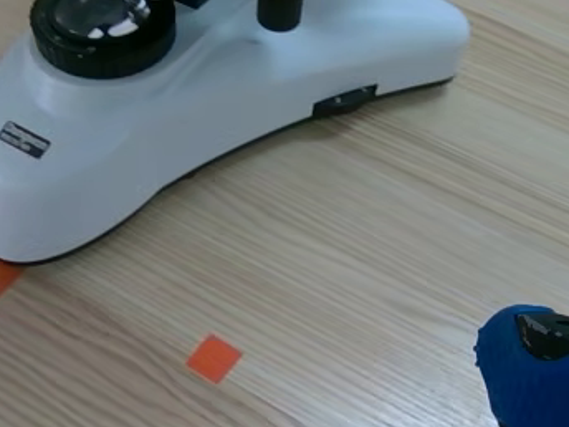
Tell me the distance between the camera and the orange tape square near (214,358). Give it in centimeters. Around 30.2 centimetres
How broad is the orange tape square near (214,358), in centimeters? Around 1.9 centimetres
